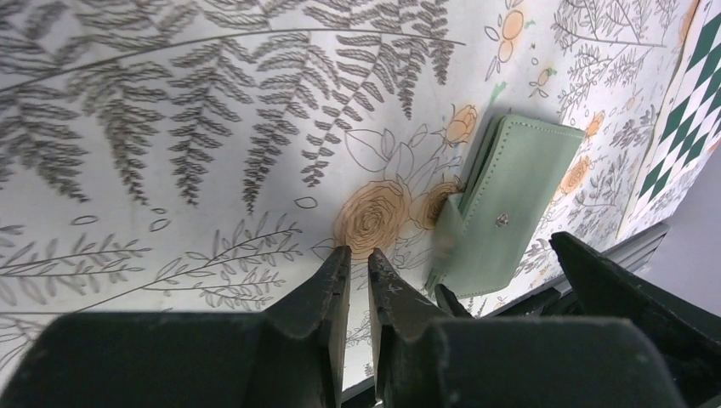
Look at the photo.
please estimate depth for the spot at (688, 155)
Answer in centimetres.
Approx. 43.9 centimetres.
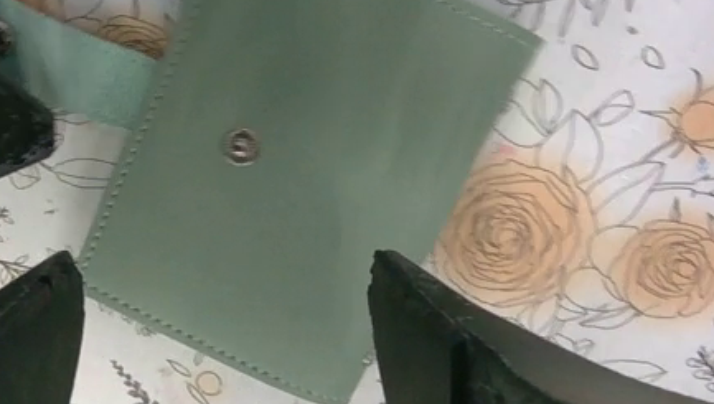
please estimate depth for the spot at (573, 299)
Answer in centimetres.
Approx. 19.8 centimetres.
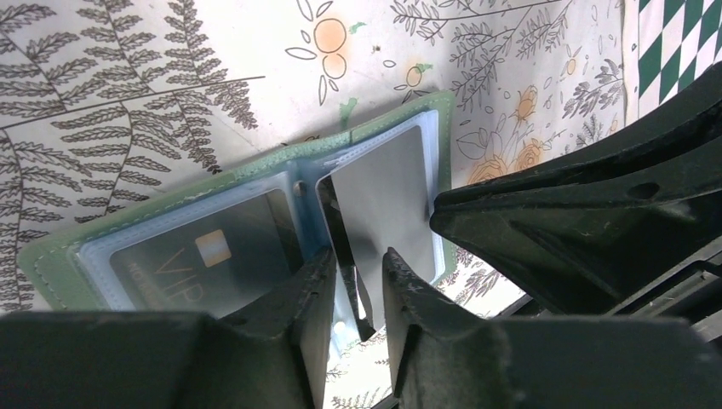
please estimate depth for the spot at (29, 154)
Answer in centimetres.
Approx. 8.9 centimetres.
